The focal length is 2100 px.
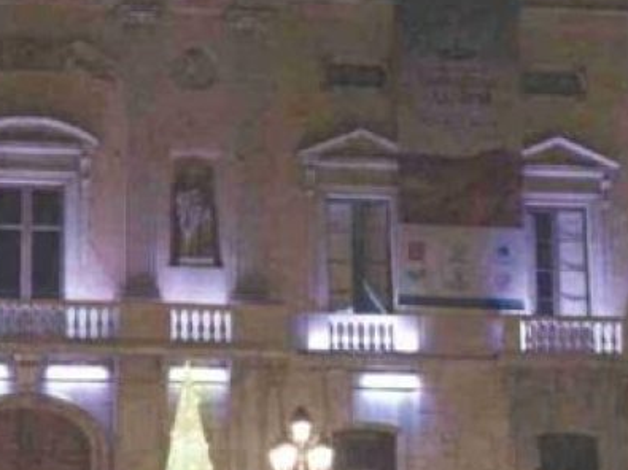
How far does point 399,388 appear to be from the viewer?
106 feet

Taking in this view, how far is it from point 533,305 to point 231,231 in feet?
16.1

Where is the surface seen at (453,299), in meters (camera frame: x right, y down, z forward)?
(2.11, 0.98, 32.50)

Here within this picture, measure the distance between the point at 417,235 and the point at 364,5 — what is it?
381 cm

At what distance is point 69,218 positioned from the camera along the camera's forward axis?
31.5 m

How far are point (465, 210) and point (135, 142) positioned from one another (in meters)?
5.18

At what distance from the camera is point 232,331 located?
31.3 meters

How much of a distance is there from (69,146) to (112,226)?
1367 mm

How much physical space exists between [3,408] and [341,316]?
5.35 m

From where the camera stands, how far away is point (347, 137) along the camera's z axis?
32.6 metres

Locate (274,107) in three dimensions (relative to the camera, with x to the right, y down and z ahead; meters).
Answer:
(-0.61, -1.98, 32.65)

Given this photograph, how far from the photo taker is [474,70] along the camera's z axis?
109ft

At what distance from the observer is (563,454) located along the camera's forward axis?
32947 millimetres

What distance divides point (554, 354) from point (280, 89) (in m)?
5.82

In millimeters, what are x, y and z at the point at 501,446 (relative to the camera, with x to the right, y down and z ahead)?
(2827, 3225, 32594)

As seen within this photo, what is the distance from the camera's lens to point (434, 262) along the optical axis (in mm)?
32519

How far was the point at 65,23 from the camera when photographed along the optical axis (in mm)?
32144

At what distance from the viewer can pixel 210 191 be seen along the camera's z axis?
1260 inches
